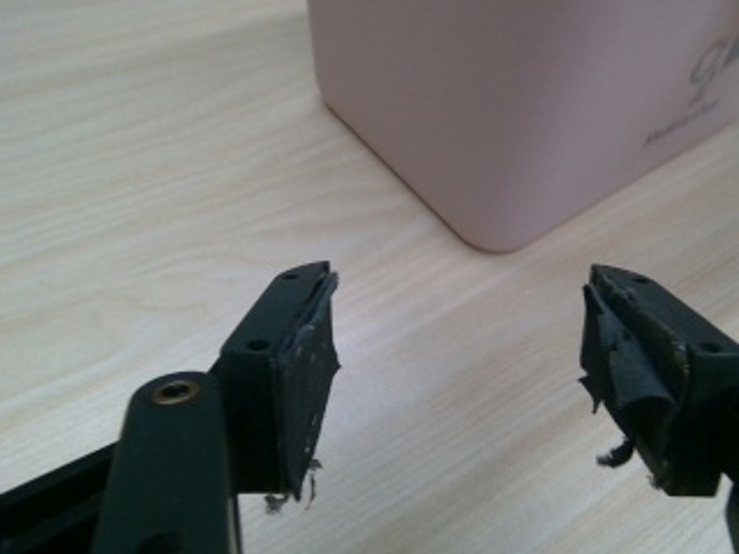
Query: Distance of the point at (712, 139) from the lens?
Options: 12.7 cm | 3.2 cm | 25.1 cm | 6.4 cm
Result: 25.1 cm
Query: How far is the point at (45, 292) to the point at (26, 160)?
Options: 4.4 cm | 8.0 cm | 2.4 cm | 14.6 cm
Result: 8.0 cm
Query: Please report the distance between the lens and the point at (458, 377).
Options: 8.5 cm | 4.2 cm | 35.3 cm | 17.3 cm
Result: 17.3 cm
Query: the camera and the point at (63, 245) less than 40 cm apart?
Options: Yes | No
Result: Yes
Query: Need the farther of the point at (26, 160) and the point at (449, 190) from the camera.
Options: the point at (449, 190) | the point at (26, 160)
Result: the point at (26, 160)
